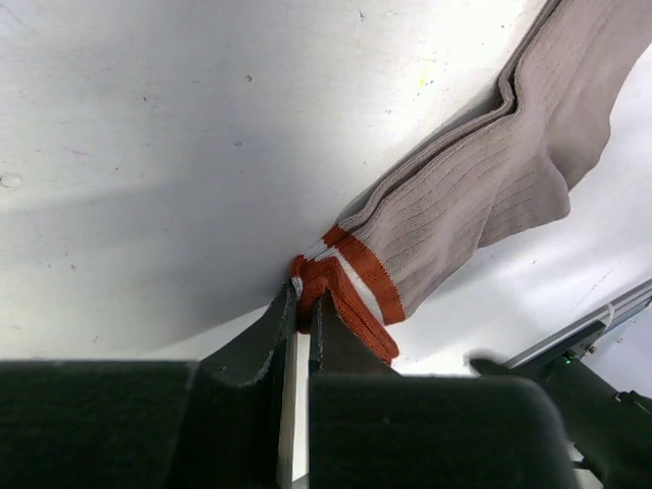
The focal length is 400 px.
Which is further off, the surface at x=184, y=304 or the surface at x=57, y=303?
surface at x=184, y=304
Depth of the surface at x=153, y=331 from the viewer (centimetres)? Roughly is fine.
13
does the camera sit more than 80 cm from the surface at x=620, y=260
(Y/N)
N
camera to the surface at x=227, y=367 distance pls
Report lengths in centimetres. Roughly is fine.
7
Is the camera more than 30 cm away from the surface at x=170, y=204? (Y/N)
N
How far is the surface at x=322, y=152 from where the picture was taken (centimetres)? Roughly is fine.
12
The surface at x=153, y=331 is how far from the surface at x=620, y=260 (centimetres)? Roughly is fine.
43
